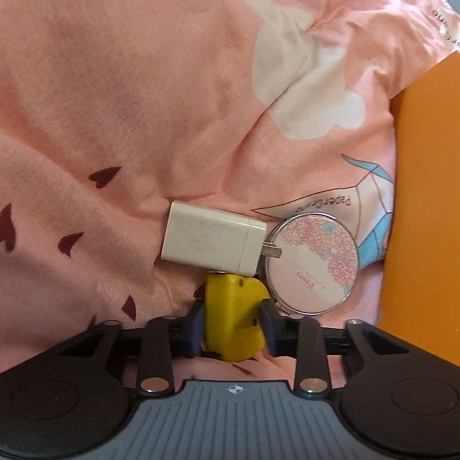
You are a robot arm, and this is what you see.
Am I right that the white wall charger is wider than 6 cm? (Y/N) -> N
In terms of distance to the camera, which is greater: the pink bedcover or the white wall charger? -> the white wall charger
Taking depth into account, what's the distance between the cardboard box at pixel column 451, row 202 and the pink bedcover at pixel column 88, row 108? No need to be exact. -> 22 cm
